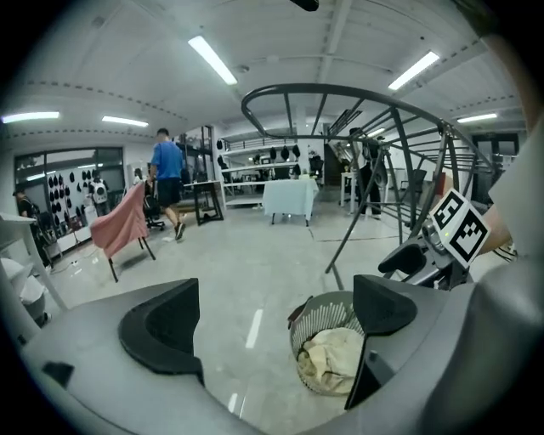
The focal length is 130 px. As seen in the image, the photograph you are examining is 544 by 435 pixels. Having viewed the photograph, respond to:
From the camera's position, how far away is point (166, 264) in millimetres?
1038

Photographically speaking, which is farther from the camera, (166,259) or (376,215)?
(376,215)

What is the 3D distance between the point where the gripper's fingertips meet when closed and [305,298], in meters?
0.76

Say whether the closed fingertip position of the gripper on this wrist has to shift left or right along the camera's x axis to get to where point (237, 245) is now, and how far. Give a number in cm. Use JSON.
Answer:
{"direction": "left", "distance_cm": 44.5}

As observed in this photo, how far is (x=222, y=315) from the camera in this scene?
1.961ft

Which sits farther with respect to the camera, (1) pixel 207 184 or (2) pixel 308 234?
(1) pixel 207 184

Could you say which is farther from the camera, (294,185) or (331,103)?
(331,103)

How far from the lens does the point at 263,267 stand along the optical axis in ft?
3.38

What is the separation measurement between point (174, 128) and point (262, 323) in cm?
543.5

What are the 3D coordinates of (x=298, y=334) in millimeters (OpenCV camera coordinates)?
(82, 421, 360)

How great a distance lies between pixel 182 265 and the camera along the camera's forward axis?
104.1cm

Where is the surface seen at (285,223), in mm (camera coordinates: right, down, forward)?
(148, 102, 2033)

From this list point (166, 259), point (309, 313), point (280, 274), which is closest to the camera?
point (309, 313)

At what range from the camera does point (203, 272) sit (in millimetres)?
966

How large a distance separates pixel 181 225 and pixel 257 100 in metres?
3.57

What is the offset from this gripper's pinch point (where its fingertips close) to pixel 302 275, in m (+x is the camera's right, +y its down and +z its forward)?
(0.188, 0.387, 0.787)

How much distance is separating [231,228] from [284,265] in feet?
4.04

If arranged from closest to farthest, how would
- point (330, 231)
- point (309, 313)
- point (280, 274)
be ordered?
point (309, 313)
point (280, 274)
point (330, 231)

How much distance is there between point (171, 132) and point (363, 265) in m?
5.91

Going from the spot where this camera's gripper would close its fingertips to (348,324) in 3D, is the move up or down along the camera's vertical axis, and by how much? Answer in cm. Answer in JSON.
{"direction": "down", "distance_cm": 41.0}

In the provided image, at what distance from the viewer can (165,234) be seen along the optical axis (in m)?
1.79

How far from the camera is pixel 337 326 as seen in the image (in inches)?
17.05

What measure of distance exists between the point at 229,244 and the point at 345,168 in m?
2.67

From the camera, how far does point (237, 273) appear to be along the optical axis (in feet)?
3.13

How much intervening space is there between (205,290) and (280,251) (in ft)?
2.47

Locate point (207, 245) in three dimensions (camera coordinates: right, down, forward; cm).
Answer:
(-81.8, 35.4, 142.2)

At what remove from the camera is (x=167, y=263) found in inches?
41.32
